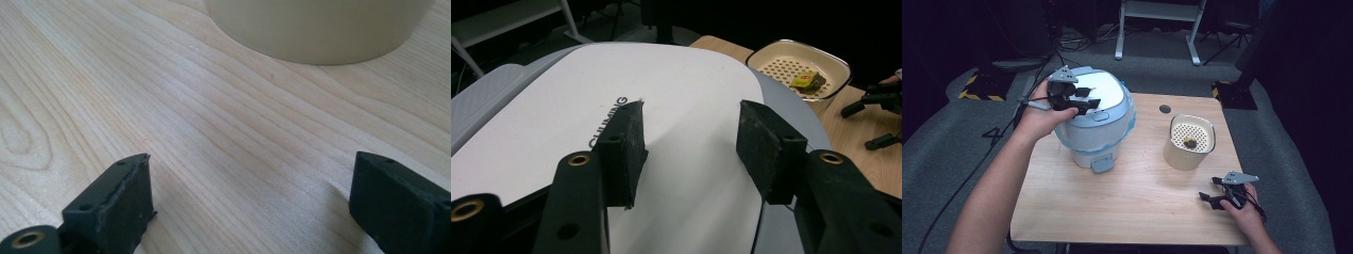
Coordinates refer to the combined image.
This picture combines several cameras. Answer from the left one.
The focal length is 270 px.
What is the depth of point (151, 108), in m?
0.127
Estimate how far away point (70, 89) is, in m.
0.132
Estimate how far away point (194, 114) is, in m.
0.125
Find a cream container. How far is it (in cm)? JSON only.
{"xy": [311, 31], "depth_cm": 12.4}
